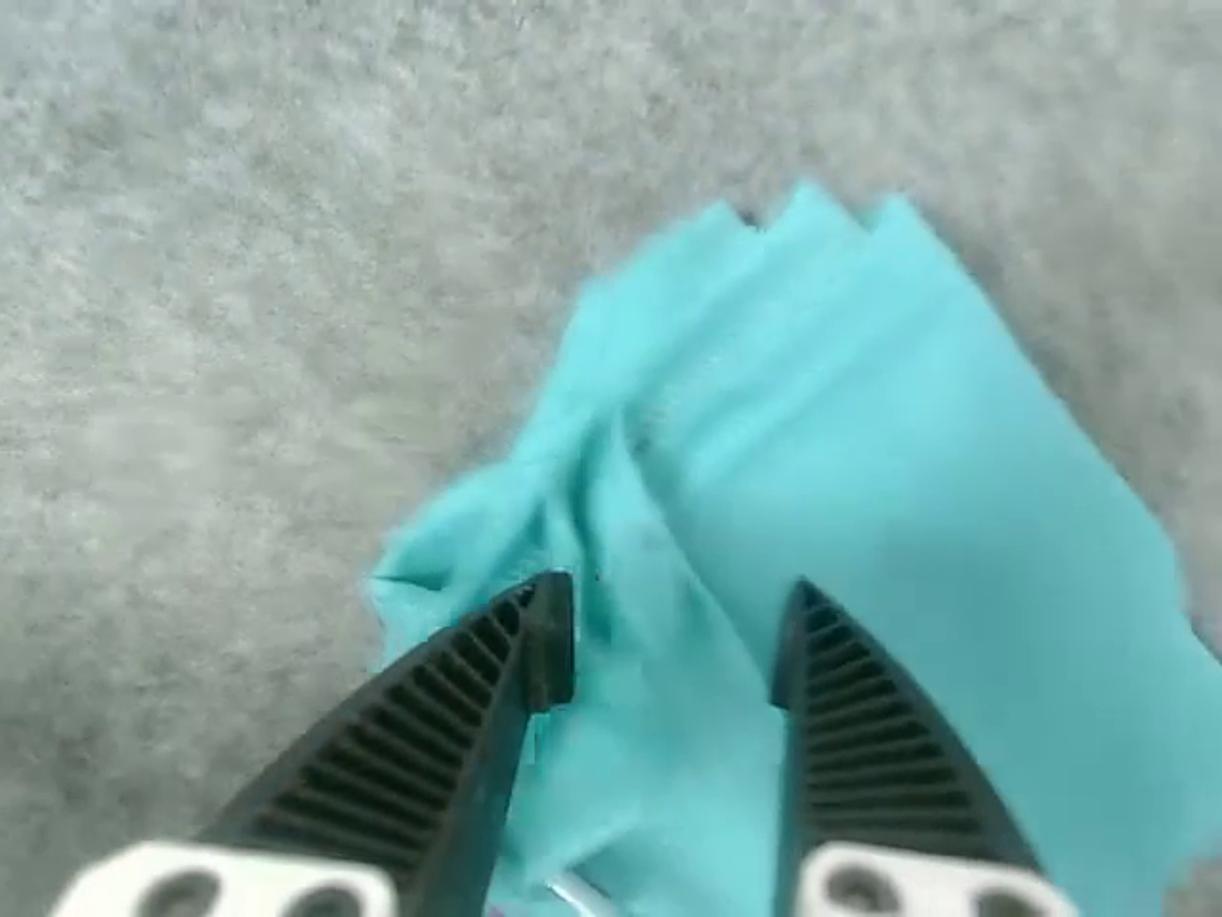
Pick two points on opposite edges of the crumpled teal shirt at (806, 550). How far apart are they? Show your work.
Real size ≈ 14.7 cm
Endpoints: (384, 550), (1173, 550)
Apparent size = 1173 - 384 = 789 px
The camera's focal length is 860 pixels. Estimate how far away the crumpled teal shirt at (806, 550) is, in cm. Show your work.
Distance = focal length * real size / apparent size = 860 * 14.7 / 789 = 16.0 cm
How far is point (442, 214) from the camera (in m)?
0.181
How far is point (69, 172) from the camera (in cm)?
17.6
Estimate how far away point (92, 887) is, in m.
0.070
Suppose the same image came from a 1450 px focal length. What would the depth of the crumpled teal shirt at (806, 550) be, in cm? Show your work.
Distance = focal length * real size / apparent size = 1450 * 14.7 / 789 = 27.0 cm
